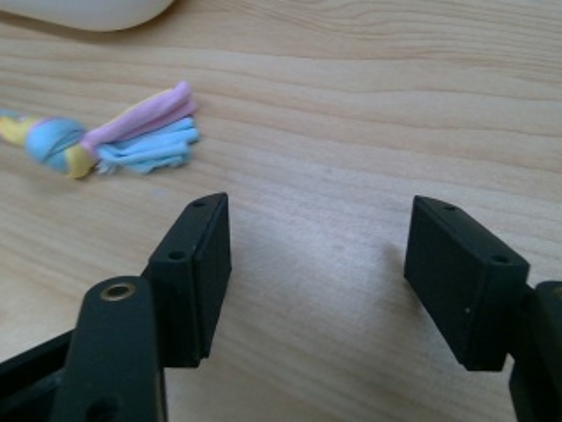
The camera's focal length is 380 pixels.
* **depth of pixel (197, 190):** 4.8 inches
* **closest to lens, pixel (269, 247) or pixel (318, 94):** pixel (269, 247)
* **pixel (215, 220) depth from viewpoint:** 3.3 inches
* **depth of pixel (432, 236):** 3.2 inches
